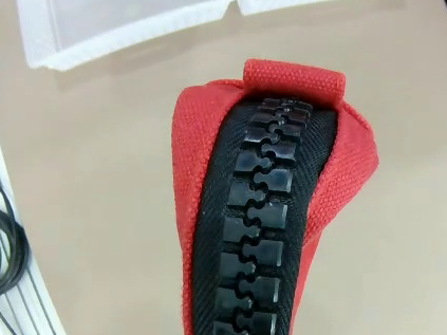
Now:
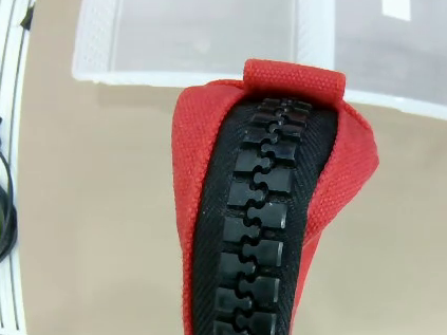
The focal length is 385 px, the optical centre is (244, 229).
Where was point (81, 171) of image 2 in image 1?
[63, 151]
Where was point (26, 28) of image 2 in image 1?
out of view
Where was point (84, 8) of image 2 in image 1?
[21, 11]
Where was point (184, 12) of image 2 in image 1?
out of view
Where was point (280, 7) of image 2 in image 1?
out of view
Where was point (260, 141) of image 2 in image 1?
on the gripper
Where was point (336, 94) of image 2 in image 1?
on the gripper
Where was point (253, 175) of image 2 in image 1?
on the gripper
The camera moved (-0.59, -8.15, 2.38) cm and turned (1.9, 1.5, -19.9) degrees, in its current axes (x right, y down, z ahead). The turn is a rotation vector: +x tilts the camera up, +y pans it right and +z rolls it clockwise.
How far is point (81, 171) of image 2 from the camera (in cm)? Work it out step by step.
Match in image 1: (63, 151)
Lens distortion: too large to triangulate
Depth by eye ~ 36.7 cm
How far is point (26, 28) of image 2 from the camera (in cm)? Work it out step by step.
Match in image 1: out of view, so can't triangulate
Depth by eye ~ 44.7 cm
